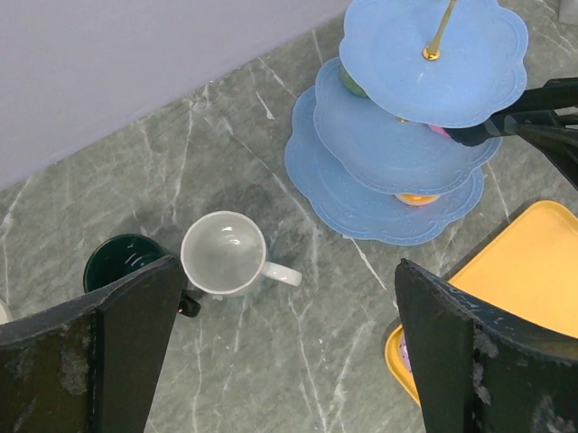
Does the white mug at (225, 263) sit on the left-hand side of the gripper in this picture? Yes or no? yes
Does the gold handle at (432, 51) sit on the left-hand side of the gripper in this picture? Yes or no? no
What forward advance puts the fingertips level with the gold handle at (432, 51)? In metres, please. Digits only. 0.237
